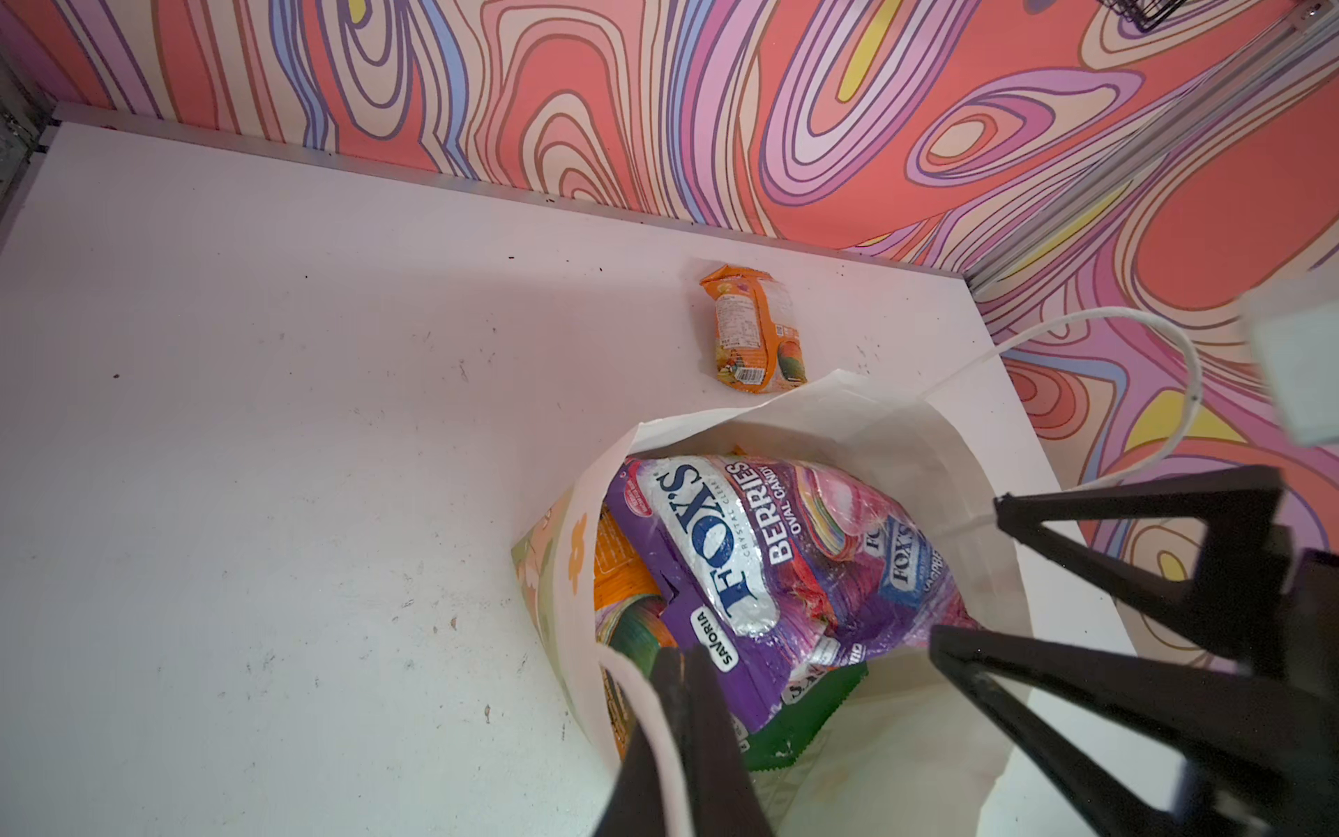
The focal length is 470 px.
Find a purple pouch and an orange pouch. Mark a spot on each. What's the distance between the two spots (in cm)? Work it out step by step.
Purple pouch: pixel (797, 570), depth: about 21.3 cm
Orange pouch: pixel (760, 361), depth: about 51.6 cm
Gap in the image plane: about 12.5 cm
Depth gap = 51.6 - 21.3 = 30.3 cm
Total distance = sqrt(gap in the image plane^2 + depth gap^2) = sqrt(12.5^2 + 30.3^2) = 32.8 cm
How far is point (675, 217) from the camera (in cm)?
63.9
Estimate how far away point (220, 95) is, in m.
0.431
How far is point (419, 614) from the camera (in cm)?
34.4
